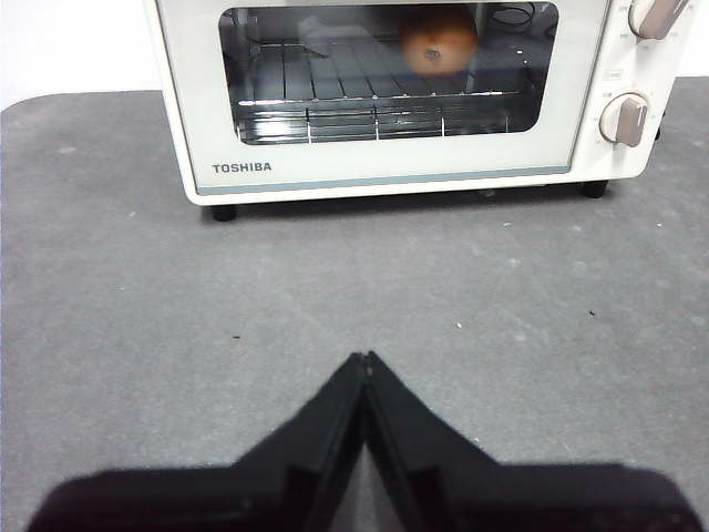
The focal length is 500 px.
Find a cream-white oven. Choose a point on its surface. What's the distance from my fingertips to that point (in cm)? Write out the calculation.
Where the fingertips would meet: pixel (366, 387), depth ≈ 12.3 cm
Cream-white oven: pixel (461, 124), depth ≈ 37.5 cm
Forward = object depth − fingertip depth = 37.5 − 12.3 = 25.2 cm
Right of the fingertips ≈ 7.2 cm
Down from the fingertips ≈ -13.5 cm
Straight-line distance = √(forward² + right² + down²) = √(25.2² + 7.2² + (-13.5)²) = 29.5 cm
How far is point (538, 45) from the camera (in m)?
0.346
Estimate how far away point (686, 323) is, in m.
0.307
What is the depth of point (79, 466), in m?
0.230
